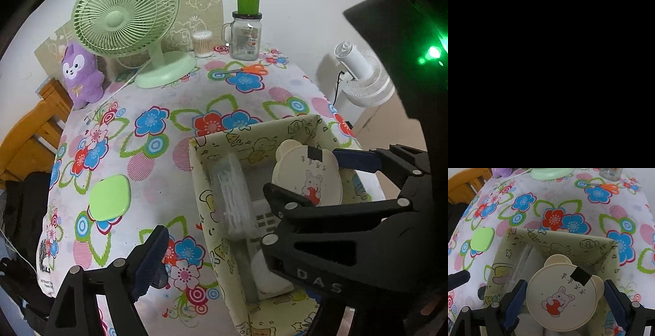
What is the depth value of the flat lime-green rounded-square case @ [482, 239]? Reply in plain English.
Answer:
About 285 millimeters from the camera.
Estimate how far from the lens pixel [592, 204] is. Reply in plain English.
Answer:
Close to 272 millimeters.
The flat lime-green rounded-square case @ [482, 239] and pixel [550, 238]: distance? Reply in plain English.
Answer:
Around 246 millimeters.
